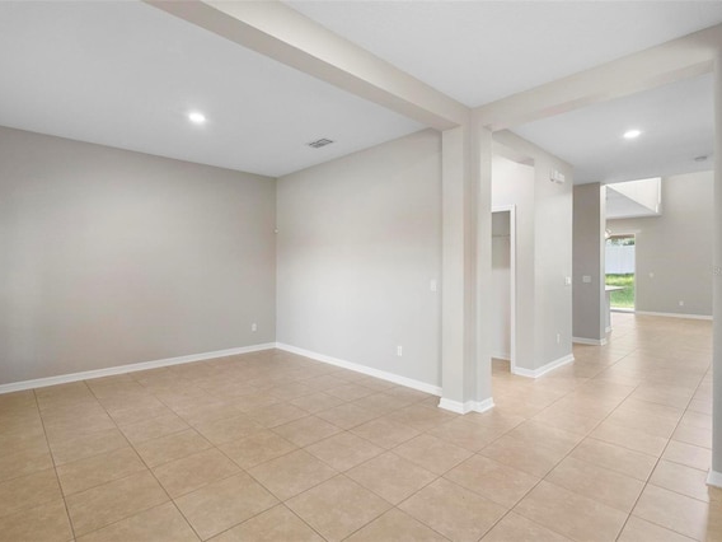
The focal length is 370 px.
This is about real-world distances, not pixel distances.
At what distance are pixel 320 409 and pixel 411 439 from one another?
3.35ft

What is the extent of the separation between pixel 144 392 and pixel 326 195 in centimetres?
341

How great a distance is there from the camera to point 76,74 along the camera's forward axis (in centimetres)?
288

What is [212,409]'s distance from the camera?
3.61m

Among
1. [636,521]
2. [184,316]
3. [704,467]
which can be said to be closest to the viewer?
[636,521]

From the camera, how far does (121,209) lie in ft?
15.5

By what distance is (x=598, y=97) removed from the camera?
291 centimetres

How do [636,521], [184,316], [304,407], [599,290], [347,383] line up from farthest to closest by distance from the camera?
[599,290] > [184,316] > [347,383] > [304,407] > [636,521]

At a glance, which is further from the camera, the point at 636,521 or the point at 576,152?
the point at 576,152

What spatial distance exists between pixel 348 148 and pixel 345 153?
0.80 ft

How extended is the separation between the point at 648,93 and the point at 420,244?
2416 millimetres

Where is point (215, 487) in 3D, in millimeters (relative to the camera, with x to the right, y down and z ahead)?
(-921, 1367, 2310)

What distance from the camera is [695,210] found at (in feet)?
32.4

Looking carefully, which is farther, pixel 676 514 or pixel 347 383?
pixel 347 383

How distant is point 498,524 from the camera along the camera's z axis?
2.01 meters

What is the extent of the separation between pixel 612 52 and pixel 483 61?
2.87ft

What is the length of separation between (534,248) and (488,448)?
286 cm

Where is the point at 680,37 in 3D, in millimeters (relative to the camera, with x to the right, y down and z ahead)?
(2110, -1542, 2512)

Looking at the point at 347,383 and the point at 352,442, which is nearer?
the point at 352,442

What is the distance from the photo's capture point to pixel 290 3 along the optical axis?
6.93 ft

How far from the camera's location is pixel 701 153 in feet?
16.8

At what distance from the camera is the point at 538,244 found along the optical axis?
490 cm

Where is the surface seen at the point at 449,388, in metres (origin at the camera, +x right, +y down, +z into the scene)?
(0.86, 1.16, 3.66)
